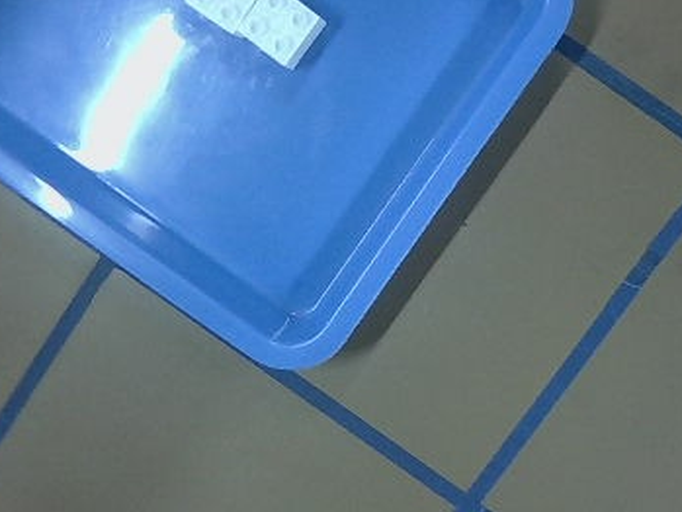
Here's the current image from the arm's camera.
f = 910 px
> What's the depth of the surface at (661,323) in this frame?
0.480 metres
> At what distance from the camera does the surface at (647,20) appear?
0.461 metres
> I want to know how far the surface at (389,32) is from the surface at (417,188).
0.085 metres
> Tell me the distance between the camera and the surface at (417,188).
0.483 metres
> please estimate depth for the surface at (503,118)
0.453 metres
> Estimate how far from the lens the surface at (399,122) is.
0.490 metres
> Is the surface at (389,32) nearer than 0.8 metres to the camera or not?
Yes
